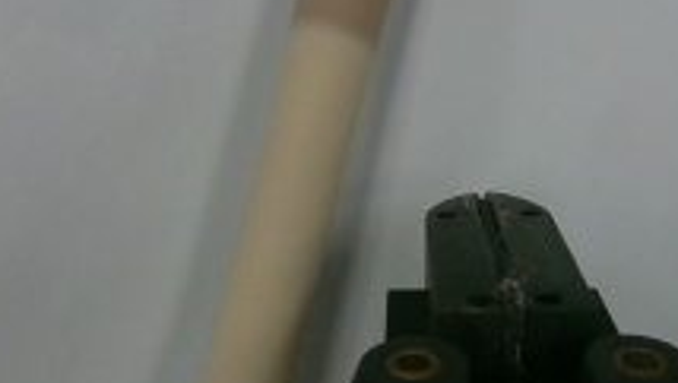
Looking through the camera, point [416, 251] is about 12.4cm away.
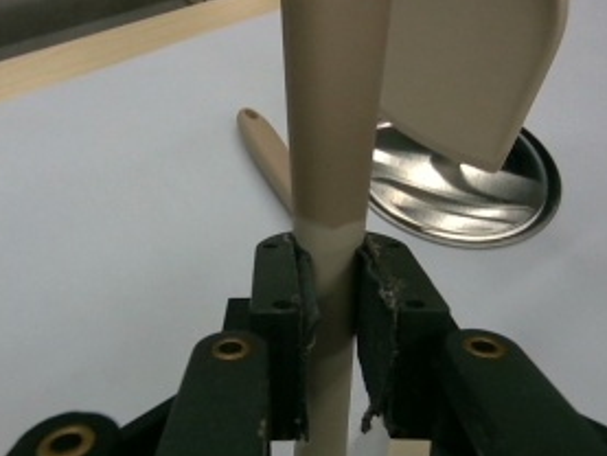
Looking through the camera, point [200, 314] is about 25.3cm away.
